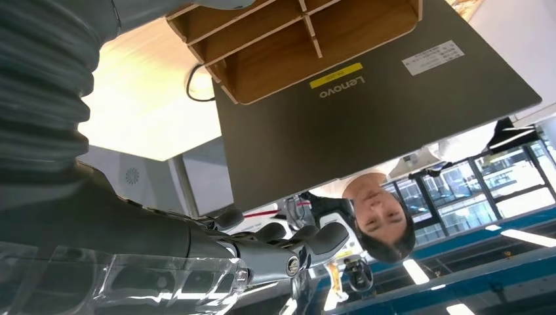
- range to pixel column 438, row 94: 334 millimetres
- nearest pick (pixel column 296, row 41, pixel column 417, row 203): pixel column 296, row 41
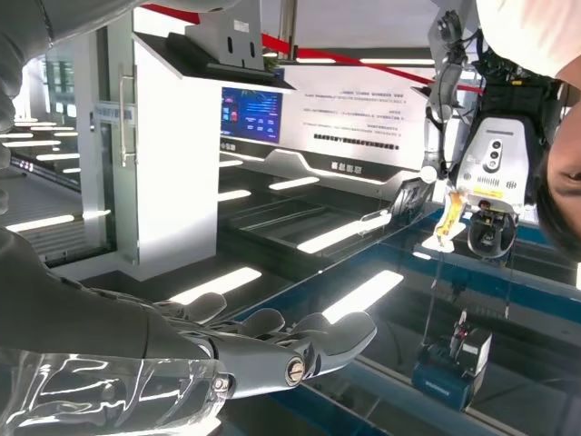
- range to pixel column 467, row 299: 3853 millimetres
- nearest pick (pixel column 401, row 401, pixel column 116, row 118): pixel column 401, row 401
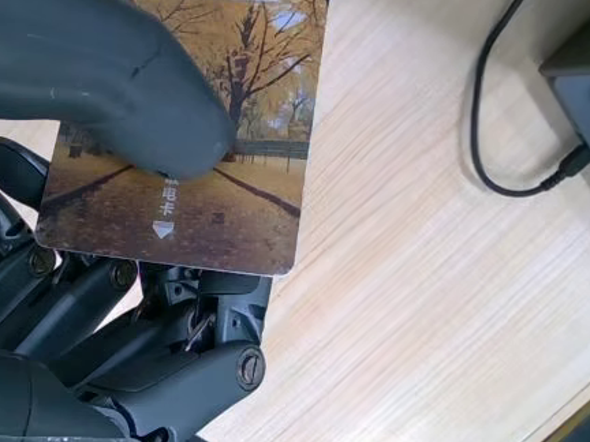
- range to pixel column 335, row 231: 350 millimetres
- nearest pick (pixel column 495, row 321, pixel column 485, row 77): pixel column 485, row 77
